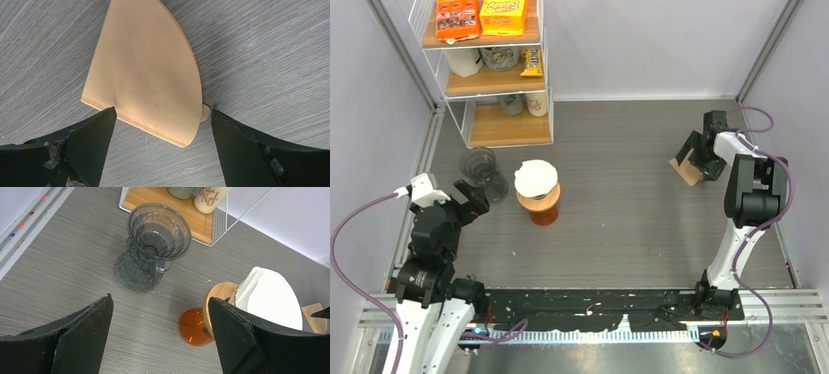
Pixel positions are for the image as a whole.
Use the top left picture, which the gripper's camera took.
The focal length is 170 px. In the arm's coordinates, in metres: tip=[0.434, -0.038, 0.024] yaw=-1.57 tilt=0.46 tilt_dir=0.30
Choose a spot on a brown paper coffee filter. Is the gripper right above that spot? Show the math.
Brown paper coffee filter: at (148, 66)
Spot straight below the gripper: (163, 108)
Gap right in the picture ≈ -0.012 m
Gap up in the picture ≈ 0.041 m
Picture right, in the arm's axes = (cos(yaw), sin(yaw)) = (cos(-1.57), sin(-1.57)) = (0.001, -1.000)
Picture up, in the arm's axes = (-sin(yaw), cos(yaw)) = (1.000, 0.001)
Move = gap right * picture right + gap up * picture up = -0.012 * (0.001, -1.000) + 0.041 * (1.000, 0.001) = (0.041, 0.012) m
Target = tip + move = (0.434, -0.038) + (0.041, 0.012) = (0.475, -0.026) m
Length of the move = sqrt(0.041^2 + 0.012^2) = 0.043 m
Lined up (within 0.02 m)? 0.043 >= 0.02, so no
